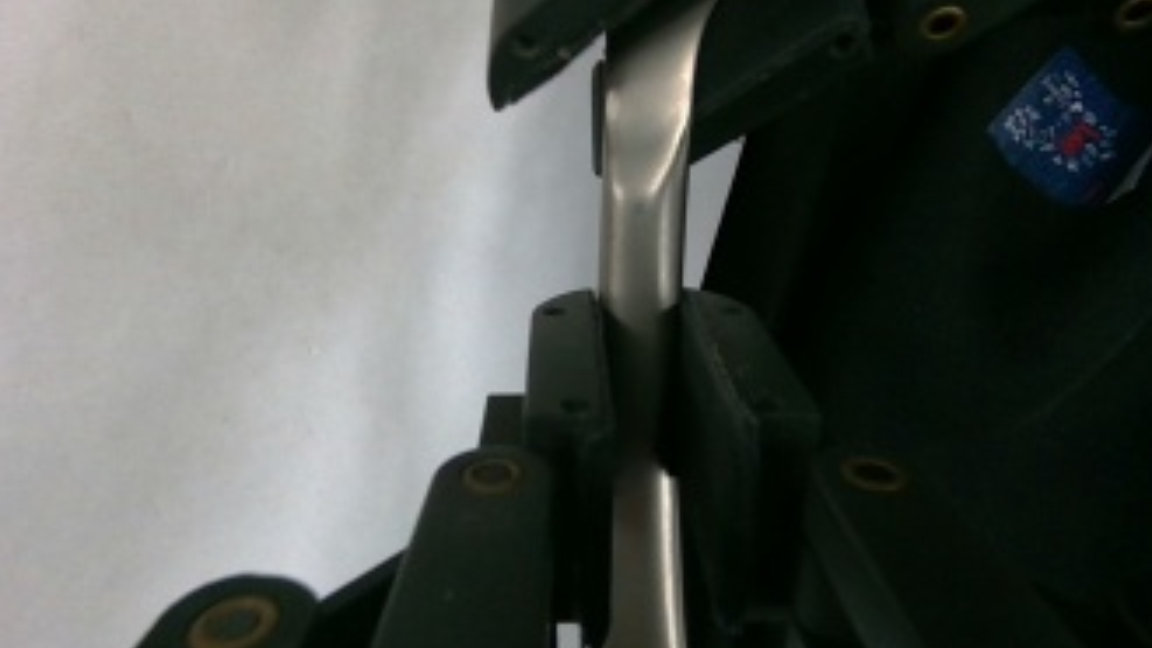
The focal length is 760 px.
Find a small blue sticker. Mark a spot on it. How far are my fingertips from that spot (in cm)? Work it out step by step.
Where the fingertips would meet: pixel (638, 352), depth: about 11.4 cm
Small blue sticker: pixel (1069, 124), depth: about 20.7 cm
Ahead = object depth - fingertip depth = 20.7 - 11.4 = 9.3 cm
Right of the fingertips: about 12.7 cm
Down from the fingertips: about -5.6 cm
Straight-line distance = sqrt(ahead^2 + right^2 + down^2) = sqrt(9.3^2 + 12.7^2 + (-5.6)^2) = 16.7 cm
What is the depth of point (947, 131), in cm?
21.2
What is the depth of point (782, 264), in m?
0.211
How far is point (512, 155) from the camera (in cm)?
16.0
